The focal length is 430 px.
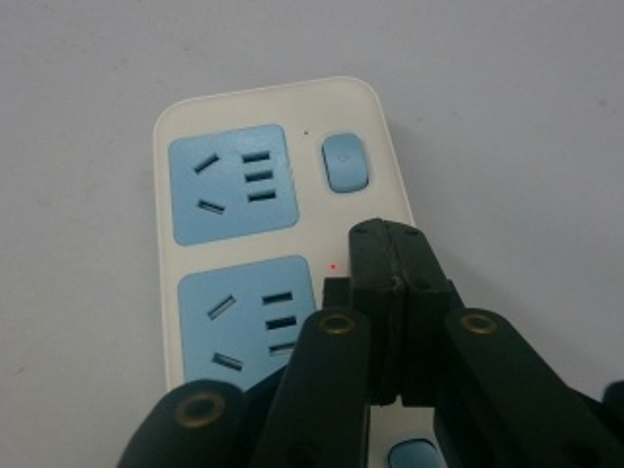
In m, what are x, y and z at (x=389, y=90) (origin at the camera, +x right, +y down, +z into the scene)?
(0.031, -0.058, 0.168)

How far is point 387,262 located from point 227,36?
143 millimetres

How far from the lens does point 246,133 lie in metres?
0.129

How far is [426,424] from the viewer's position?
0.295ft

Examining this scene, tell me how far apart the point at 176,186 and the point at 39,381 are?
0.075 m

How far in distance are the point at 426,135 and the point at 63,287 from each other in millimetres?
139

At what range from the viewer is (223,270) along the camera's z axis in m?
0.115

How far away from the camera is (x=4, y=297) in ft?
0.480

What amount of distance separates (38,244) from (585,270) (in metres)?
0.189

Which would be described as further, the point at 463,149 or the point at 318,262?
the point at 463,149

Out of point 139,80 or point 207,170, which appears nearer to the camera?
point 207,170

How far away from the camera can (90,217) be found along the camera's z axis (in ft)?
0.508

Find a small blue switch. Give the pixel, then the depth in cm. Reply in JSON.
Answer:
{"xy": [348, 160], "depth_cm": 12.3}

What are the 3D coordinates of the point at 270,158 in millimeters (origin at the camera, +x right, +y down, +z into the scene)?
(-12, -22, 128)

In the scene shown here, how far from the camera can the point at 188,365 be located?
0.107 metres

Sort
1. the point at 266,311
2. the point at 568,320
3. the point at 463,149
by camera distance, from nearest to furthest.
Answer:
1. the point at 266,311
2. the point at 568,320
3. the point at 463,149

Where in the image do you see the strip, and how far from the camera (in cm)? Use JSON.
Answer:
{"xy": [266, 223], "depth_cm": 11.8}

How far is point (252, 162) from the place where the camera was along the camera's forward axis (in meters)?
0.125

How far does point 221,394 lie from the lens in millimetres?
61
